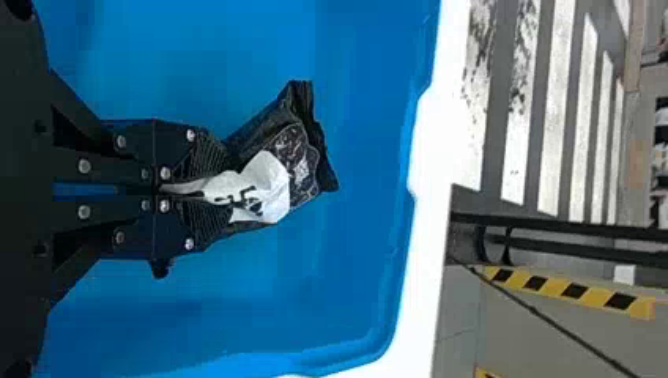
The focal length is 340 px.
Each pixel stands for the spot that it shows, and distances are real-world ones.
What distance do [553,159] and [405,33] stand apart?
339.3cm

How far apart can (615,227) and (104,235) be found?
4.775 ft

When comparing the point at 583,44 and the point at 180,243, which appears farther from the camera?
the point at 583,44

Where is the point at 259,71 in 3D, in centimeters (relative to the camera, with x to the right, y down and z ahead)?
(-5.8, -8.3, 24.6)

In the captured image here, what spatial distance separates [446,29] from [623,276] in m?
6.78

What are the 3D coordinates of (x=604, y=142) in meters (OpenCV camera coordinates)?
(3.430, -0.582, 4.390)

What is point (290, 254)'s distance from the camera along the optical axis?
0.894ft

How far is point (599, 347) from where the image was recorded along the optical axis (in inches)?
67.49

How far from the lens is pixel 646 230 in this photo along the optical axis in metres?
1.09

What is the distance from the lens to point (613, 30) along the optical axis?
454.9cm

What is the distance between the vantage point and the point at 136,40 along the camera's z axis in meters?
0.19

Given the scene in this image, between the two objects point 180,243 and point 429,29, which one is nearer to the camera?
point 180,243

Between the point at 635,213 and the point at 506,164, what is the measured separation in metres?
5.10

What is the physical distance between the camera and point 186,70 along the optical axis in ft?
0.69

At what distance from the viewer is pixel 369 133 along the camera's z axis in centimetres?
27.4

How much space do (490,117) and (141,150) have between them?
2371mm

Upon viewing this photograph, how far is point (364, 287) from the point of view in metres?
0.25

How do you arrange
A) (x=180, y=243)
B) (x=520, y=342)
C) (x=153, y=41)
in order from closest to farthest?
(x=180, y=243) < (x=153, y=41) < (x=520, y=342)

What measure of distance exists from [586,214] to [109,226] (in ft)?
15.91

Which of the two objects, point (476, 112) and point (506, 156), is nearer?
point (476, 112)

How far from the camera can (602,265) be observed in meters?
4.49

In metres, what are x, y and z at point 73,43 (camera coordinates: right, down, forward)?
(-0.136, -0.074, 0.173)

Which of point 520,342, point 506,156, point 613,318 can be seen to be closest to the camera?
point 613,318
